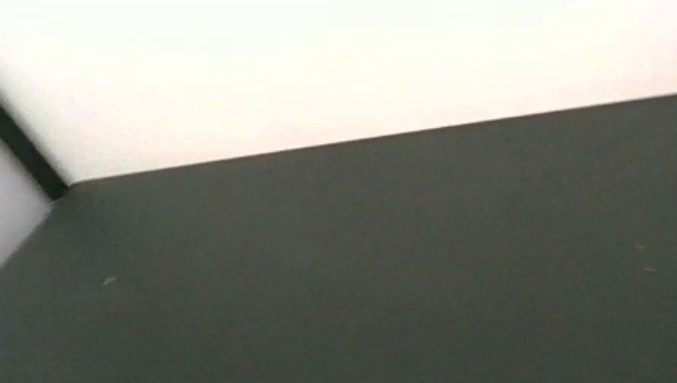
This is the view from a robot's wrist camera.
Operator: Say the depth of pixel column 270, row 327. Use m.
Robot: 0.526 metres
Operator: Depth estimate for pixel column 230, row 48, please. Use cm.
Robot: 70.3 centimetres
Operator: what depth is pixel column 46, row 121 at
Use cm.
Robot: 86.1 centimetres
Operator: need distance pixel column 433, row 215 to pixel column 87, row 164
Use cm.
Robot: 52.5 centimetres
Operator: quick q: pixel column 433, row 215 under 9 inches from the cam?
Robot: No
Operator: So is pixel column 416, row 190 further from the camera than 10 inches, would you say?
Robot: Yes
